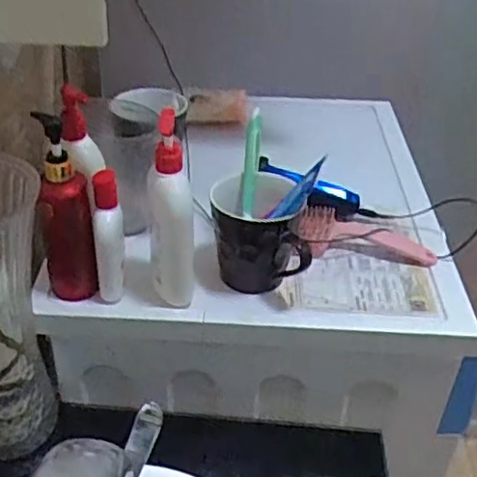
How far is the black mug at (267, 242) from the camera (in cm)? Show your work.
Endpoints: (260, 172), (260, 293)
Physical size ≈ 13.0 cm
Size in pixels = 293 - 172 = 121 px
Focal length ≈ 660 px
Distance = focal length × physical size / size in pixels = 660 × 13.0 / 121 = 70.9 cm
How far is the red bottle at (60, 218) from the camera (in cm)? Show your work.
Endpoints: (54, 116), (74, 302)
Physical size ≈ 18.7 cm
Size in pixels = √((74 - 54)² + (302 - 116)²) = 187 px
Distance = focal length × physical size / size in pixels = 660 × 18.7 / 187 = 66.0 cm
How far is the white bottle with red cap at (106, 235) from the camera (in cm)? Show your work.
Endpoints: (103, 168), (112, 303)
Physical size ≈ 13.8 cm
Size in pixels = √((112 - 103)² + (303 - 168)²) = 135 px
Distance = focal length × physical size / size in pixels = 660 × 13.8 / 135 = 67.5 cm
